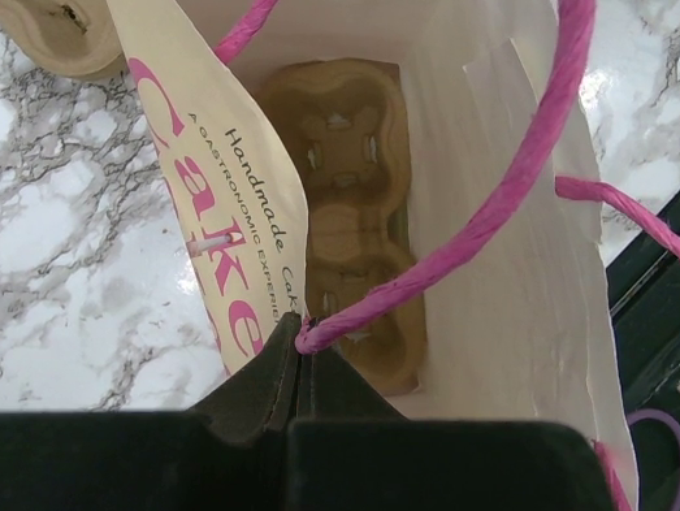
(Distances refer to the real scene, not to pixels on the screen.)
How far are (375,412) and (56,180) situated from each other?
14.78 inches

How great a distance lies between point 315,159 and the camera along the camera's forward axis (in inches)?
13.59

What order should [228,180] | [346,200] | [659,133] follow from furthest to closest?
[659,133] > [346,200] > [228,180]

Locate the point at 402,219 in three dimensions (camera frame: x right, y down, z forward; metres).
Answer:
(0.044, -0.026, 0.361)

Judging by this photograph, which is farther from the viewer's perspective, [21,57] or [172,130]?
[21,57]

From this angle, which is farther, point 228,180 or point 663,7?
point 663,7

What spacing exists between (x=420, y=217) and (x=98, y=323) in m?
0.258

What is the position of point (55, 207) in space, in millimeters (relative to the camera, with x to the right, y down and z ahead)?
(-215, -36, 377)

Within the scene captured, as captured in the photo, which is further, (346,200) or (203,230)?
(346,200)

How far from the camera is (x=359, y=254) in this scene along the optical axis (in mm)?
348

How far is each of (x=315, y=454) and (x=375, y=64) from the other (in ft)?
1.094

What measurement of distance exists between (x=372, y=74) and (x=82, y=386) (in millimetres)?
322

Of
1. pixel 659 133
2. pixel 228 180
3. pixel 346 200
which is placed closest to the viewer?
pixel 228 180

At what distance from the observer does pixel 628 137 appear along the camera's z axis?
0.384 m

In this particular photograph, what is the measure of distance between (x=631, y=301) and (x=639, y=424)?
102mm

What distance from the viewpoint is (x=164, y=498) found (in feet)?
0.113

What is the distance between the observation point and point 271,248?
0.141 meters

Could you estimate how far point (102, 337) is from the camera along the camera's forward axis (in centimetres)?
39.1

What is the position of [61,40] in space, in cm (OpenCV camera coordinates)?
(-17.5, -13.5, 31.5)

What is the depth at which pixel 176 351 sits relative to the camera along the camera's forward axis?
0.395 m

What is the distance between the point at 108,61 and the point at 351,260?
19.7cm

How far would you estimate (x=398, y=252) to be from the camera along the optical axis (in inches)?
13.76

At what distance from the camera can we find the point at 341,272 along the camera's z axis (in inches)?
13.71
